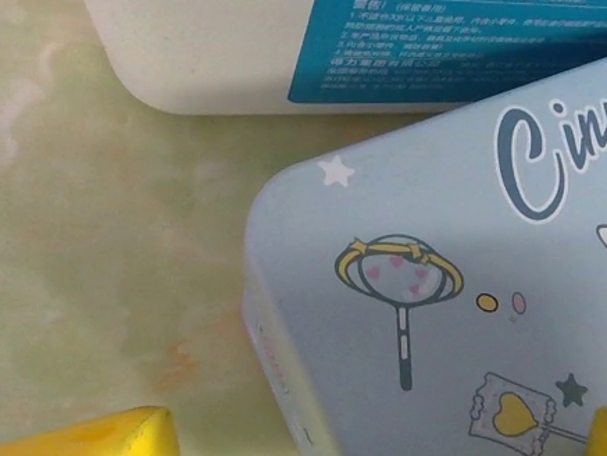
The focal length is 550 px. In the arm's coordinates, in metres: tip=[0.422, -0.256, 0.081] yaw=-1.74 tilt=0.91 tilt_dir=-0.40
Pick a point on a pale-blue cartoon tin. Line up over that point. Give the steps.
Pale-blue cartoon tin: pixel (556, 356)
Where the gripper would land: (381, 401)
Offset right in the image: about 0.029 m
Offset up in the image: about 0.008 m
Image right, in the arm's axes = (cos(yaw), sin(yaw)) = (cos(-1.74), sin(-1.74)) = (-0.168, -0.986)
Image up, in the arm's axes = (-sin(yaw), cos(yaw)) = (0.986, -0.168)
Move = offset right * image right + offset up * image up = 0.029 * (-0.168, -0.986) + 0.008 * (0.986, -0.168) = (0.003, -0.030) m
Target = tip + move = (0.422, -0.256) + (0.003, -0.030) = (0.425, -0.286) m
Length of the move = sqrt(0.003^2 + (-0.030)^2) = 0.030 m
Lined up to begin with (within 0.02 m)? 0.030 >= 0.02, so no
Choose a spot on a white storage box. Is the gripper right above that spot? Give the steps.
White storage box: pixel (209, 9)
Where the gripper would land: (381, 401)
Offset right in the image: about -0.038 m
Offset up in the image: about 0.072 m
Image right, in the arm's axes = (cos(yaw), sin(yaw)) = (cos(-1.74), sin(-1.74)) = (-0.168, -0.986)
Image up, in the arm's axes = (-sin(yaw), cos(yaw)) = (0.986, -0.168)
Move = offset right * image right + offset up * image up = -0.038 * (-0.168, -0.986) + 0.072 * (0.986, -0.168) = (0.077, 0.025) m
Target = tip + move = (0.422, -0.256) + (0.077, 0.025) = (0.499, -0.231) m
Length of the move = sqrt(0.077^2 + 0.025^2) = 0.081 m
Lined up (within 0.02 m)? 0.081 >= 0.02, so no
